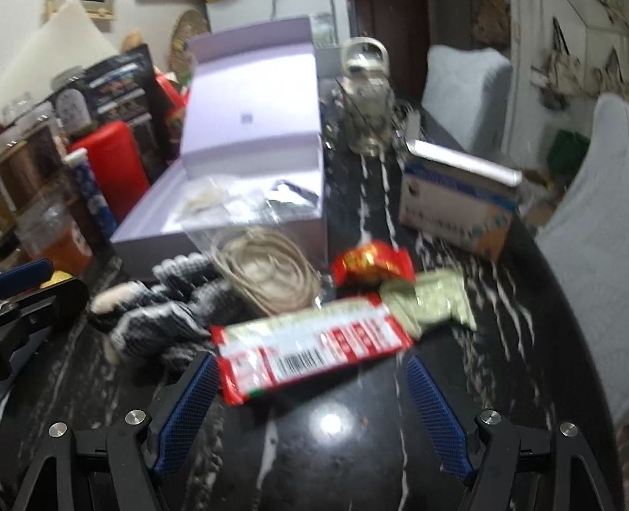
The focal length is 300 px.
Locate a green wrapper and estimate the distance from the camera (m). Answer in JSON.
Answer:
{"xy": [436, 304], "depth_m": 0.214}

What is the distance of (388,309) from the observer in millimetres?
233

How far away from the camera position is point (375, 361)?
0.20 m

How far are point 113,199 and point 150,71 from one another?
0.773ft

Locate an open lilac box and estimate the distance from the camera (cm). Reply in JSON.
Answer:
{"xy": [285, 162], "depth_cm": 43.5}

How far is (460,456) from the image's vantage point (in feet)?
0.20

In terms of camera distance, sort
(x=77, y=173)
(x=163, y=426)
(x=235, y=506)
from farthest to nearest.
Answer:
(x=77, y=173)
(x=235, y=506)
(x=163, y=426)

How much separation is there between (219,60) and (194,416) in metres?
0.57

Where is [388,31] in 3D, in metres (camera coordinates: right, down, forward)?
(0.901, -2.777, 2.833)

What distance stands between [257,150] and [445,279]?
1.057ft

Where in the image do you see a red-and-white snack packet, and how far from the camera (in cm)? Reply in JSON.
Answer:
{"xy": [310, 350], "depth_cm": 18.9}

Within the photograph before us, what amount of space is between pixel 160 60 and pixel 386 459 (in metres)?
1.07

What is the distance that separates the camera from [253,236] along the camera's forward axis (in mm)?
231

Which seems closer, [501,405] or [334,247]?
[501,405]

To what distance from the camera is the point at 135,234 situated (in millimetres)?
300

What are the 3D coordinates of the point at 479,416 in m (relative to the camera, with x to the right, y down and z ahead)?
(0.049, 0.047, 0.069)

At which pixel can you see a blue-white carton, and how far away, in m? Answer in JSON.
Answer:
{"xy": [457, 205], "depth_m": 0.258}

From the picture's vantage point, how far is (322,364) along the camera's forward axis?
0.594ft

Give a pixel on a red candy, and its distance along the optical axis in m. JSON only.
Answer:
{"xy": [370, 261], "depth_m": 0.236}

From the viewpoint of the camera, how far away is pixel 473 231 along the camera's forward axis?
259mm

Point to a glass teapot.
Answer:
(366,89)

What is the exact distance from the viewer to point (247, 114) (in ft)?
1.38

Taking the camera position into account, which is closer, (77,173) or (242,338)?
(242,338)
